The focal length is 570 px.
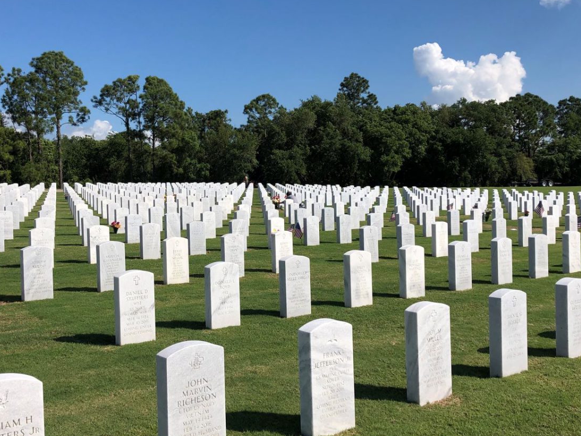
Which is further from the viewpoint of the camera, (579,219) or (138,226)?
(579,219)

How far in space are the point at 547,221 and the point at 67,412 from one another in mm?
16278

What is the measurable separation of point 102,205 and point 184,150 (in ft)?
125

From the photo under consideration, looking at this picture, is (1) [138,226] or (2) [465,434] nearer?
(2) [465,434]

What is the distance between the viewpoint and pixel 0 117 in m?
57.5

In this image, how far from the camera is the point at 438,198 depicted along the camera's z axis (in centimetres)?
3202

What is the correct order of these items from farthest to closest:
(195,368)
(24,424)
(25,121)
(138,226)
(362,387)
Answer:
1. (25,121)
2. (138,226)
3. (362,387)
4. (195,368)
5. (24,424)

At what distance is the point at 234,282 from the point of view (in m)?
9.10

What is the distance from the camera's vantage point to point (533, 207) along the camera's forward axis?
99.1 feet

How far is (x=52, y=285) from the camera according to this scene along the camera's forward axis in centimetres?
1089

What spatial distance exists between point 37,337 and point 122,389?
2604mm

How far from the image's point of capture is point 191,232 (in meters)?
16.1

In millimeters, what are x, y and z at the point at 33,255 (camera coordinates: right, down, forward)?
(-4793, 709, 10440)

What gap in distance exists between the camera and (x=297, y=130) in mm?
67374

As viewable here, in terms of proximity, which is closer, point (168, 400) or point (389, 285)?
point (168, 400)

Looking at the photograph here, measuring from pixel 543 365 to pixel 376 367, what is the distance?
83.7 inches

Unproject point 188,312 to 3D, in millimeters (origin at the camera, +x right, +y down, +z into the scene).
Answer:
(-1774, 1631, 9901)

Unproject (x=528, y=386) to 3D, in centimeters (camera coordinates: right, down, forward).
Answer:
(270, 192, 681)

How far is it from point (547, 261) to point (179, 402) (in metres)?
11.9

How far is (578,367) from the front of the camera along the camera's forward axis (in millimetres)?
7507

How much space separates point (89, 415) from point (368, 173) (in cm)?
6107

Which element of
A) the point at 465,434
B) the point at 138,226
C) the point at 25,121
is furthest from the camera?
the point at 25,121

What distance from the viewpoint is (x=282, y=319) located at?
9686mm
